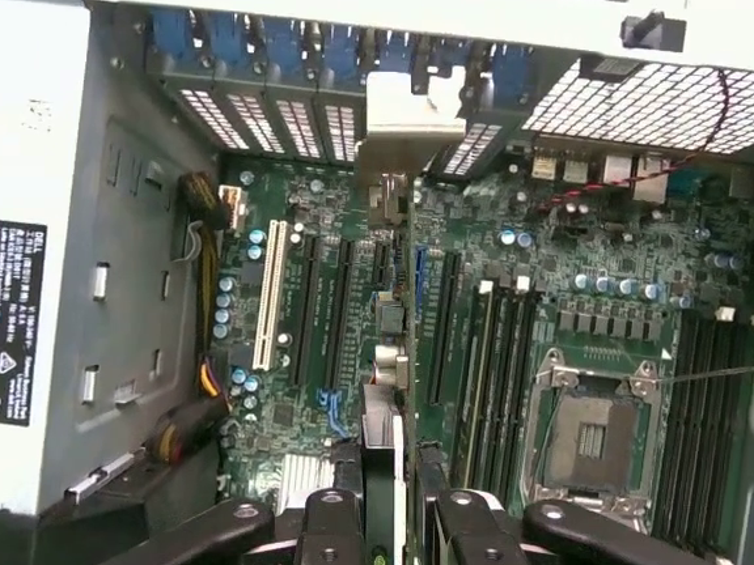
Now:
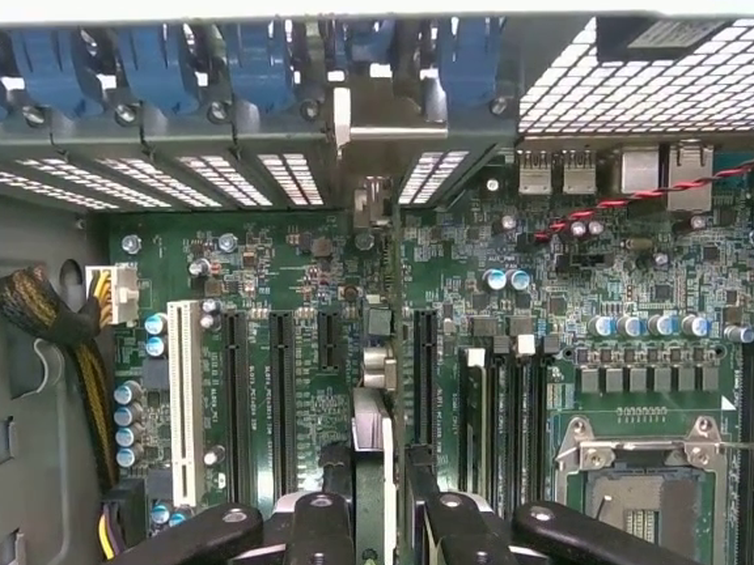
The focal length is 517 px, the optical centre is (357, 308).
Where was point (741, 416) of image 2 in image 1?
[675, 365]
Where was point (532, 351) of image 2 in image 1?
[526, 288]
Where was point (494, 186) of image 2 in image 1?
[514, 169]
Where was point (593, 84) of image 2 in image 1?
[584, 98]
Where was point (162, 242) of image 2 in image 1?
[269, 180]
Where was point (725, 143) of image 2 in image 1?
[679, 158]
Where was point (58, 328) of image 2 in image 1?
[214, 214]
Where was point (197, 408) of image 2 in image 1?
[278, 302]
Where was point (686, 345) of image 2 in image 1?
[641, 307]
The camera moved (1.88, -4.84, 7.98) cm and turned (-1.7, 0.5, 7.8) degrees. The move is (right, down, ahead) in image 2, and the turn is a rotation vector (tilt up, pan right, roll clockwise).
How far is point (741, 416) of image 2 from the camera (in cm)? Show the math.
Match in image 1: (675, 365)
Lens distortion: small
Without the rotation = (675, 365) rotated by (1.7, -0.5, -7.8) degrees = (672, 306)
Parallax in y = 306 - 416 = -110 px
Pixels from centre = 306 - 308 = -2 px
Depth = (focal length · move down - pixels from centre · move ahead) / parallax = (517 · (-4.84) - (-2) · 7.98) / (-110) = (-2502.28 - (-15.96)) / (-110) = -2486.32 / (-110) = 22.6 cm
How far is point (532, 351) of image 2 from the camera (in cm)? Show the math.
Match in image 1: (526, 288)
Lens distortion: small
Without the rotation = (526, 288) rotated by (1.7, -0.5, -7.8) degrees = (516, 250)
Parallax in y = 250 - 351 = -101 px
Pixels from centre = 250 - 308 = -58 px
Depth = (focal length · move down - pixels from centre · move ahead) / parallax = (517 · (-4.84) - (-58) · 7.98) / (-101) = (-2502.28 - (-462.84)) / (-101) = -2039.44 / (-101) = 20.2 cm
